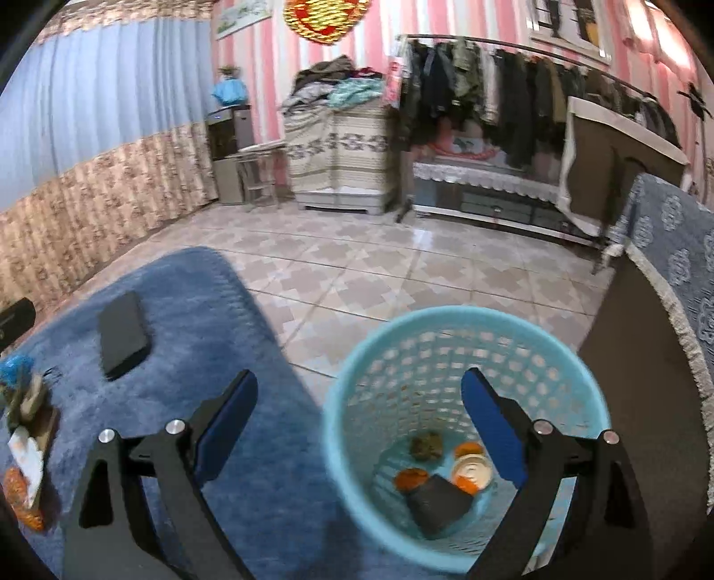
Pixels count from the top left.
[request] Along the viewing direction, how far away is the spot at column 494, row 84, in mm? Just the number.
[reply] 1100
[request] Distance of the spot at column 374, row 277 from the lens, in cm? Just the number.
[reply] 126.3
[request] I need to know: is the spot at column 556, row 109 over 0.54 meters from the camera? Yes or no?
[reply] Yes
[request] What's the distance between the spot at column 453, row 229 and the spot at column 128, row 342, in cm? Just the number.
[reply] 177.9
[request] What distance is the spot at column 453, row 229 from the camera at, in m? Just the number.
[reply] 1.700
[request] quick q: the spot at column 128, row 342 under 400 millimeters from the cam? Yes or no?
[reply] Yes
